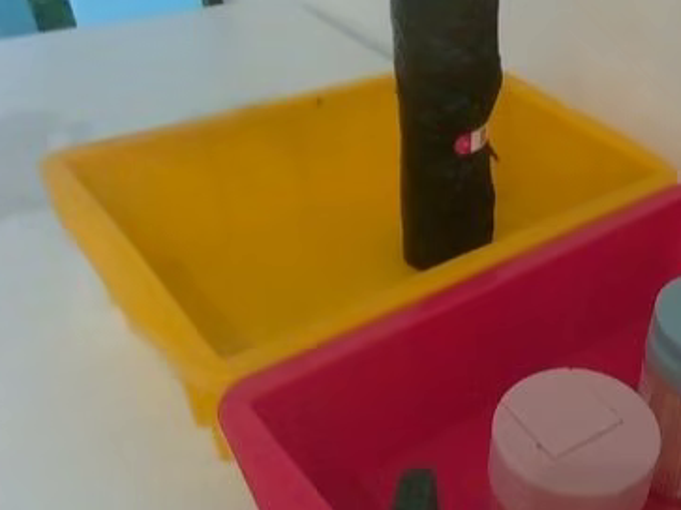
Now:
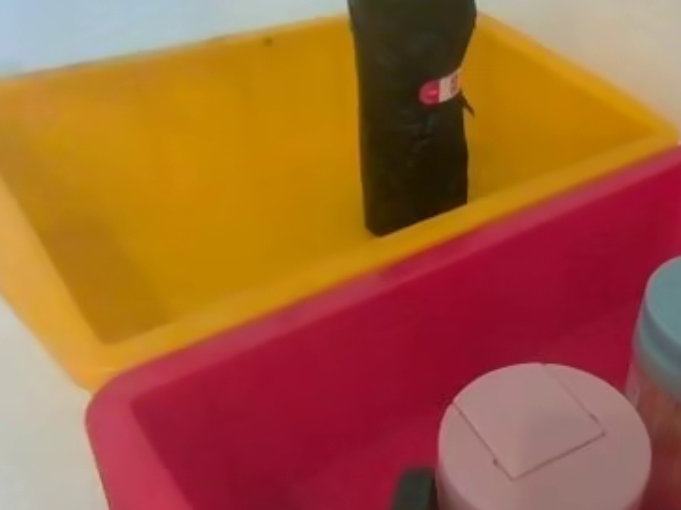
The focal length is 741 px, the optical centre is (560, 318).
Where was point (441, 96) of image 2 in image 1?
[473, 147]
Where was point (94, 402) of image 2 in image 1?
[222, 402]
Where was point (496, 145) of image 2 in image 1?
[515, 185]
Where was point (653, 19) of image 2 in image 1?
[650, 73]
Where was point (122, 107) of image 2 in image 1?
[198, 163]
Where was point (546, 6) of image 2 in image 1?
[555, 61]
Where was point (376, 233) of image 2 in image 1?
[417, 267]
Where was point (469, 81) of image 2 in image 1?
[495, 133]
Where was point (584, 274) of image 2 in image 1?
[599, 295]
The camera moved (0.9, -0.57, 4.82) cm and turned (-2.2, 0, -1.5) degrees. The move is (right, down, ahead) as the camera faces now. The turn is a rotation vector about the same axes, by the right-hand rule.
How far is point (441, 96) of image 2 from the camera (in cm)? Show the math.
Match in image 1: (473, 147)
Lens distortion: small
Without the rotation = (473, 147) rotated by (2.2, 0, 1.5) degrees = (477, 115)
Shift in x = 477 - 441 = 36 px
Pixels from centre = 477 - 560 = -83 px
Depth = (focal length * move right - pixels from centre * move ahead) / shift = (741 * 0.9 - (-83) * 4.82) / 36 = (666.9 - (-400.06)) / 36 = 1066.96 / 36 = 29.6 cm
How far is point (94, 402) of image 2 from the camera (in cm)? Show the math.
Match in image 1: (222, 402)
Lens distortion: small
Without the rotation = (222, 402) rotated by (2.2, 0, 1.5) degrees = (221, 364)
Shift in x = 221 - 94 = 127 px
Pixels from centre = 221 - 560 = -339 px
Depth = (focal length * move right - pixels from centre * move ahead) / shift = (741 * 0.9 - (-339) * 4.82) / 127 = (666.9 - (-1633.98)) / 127 = 2300.88 / 127 = 18.1 cm
